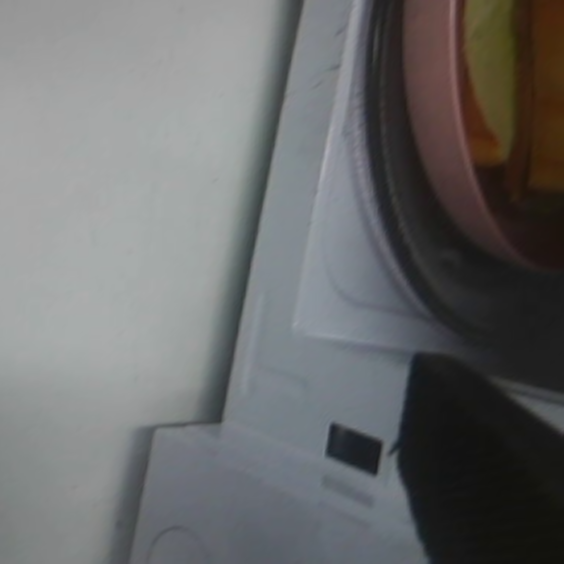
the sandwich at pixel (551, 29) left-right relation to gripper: right
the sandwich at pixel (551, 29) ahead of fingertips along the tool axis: 22 centimetres
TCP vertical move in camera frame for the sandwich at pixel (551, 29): up
